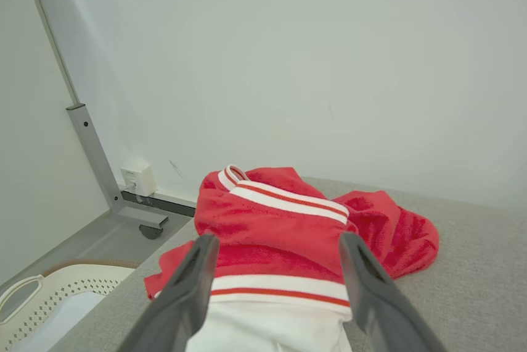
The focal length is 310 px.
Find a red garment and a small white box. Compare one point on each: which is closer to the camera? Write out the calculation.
Red garment: pixel (278, 225), depth ≈ 18.6 cm
Small white box: pixel (138, 174), depth ≈ 91.0 cm
Compare the depths: 18.6 < 91.0
Closer: red garment
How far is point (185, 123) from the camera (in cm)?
78.3
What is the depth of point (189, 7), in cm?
62.4
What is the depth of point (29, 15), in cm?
60.8
